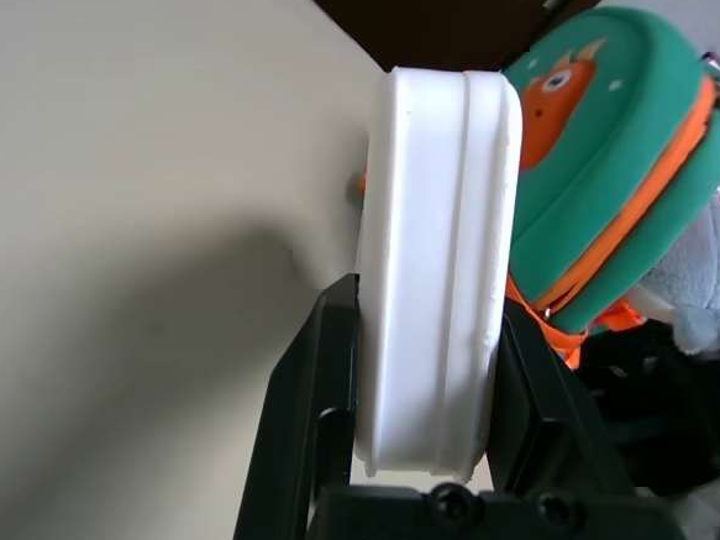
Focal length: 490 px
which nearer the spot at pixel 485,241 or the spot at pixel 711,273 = spot at pixel 485,241
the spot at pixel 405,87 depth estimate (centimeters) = 9.5
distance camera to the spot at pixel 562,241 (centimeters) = 25.3
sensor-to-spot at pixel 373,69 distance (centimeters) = 61.5
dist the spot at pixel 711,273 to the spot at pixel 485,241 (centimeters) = 24.6
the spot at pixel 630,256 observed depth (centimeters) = 25.0
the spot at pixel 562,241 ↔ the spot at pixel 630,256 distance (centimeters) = 3.6
